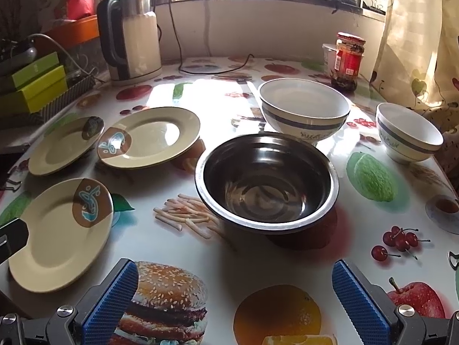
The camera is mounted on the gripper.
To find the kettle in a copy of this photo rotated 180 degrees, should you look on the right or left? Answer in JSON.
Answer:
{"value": "right"}
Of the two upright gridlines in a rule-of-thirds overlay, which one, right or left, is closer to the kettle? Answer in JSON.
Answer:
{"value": "left"}
